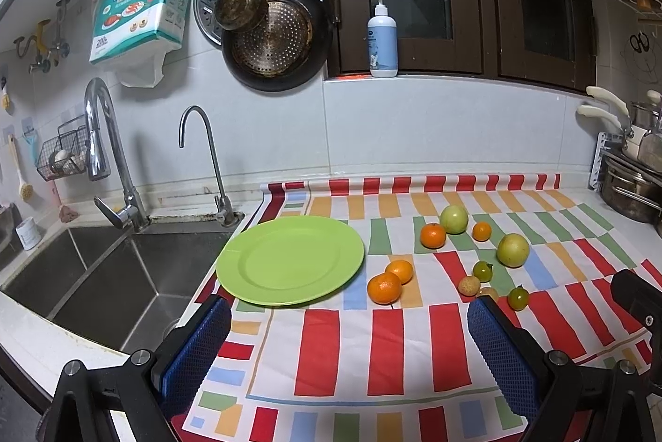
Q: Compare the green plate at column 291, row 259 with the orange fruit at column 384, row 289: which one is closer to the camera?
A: The orange fruit.
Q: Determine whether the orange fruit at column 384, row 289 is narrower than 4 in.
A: Yes.
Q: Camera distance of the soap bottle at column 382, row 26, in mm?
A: 483 mm.
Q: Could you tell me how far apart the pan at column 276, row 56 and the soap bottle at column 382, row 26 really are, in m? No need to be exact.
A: 0.22 m.
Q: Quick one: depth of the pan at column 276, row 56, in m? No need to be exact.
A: 0.47 m.
